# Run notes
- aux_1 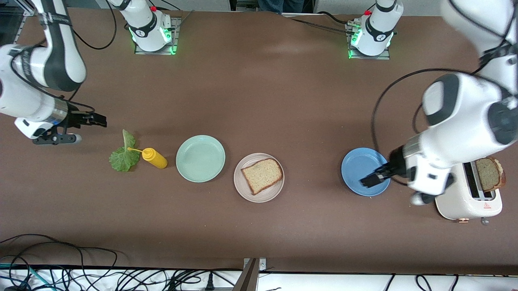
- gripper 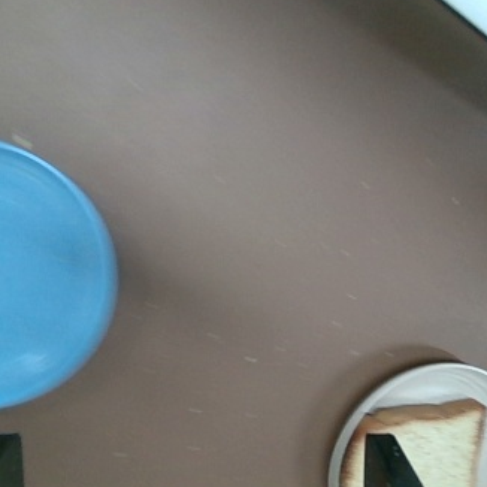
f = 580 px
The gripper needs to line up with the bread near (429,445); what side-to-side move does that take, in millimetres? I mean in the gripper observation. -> right by 196 mm
